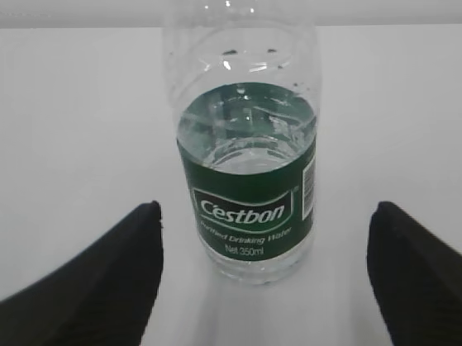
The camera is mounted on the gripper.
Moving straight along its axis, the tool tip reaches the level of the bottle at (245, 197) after 0.03 meters.
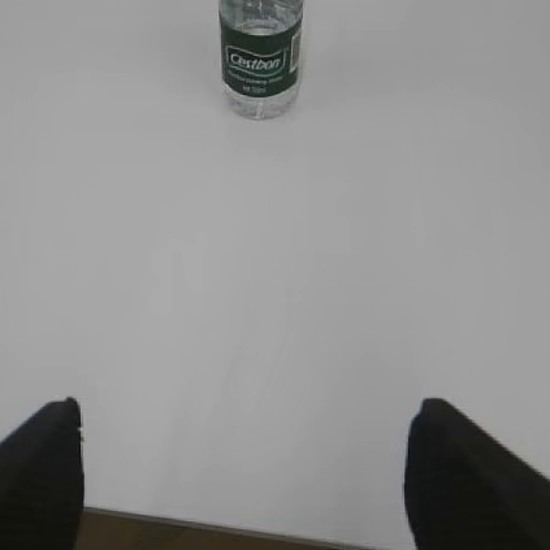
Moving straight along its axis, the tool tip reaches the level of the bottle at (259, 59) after 0.36 meters.
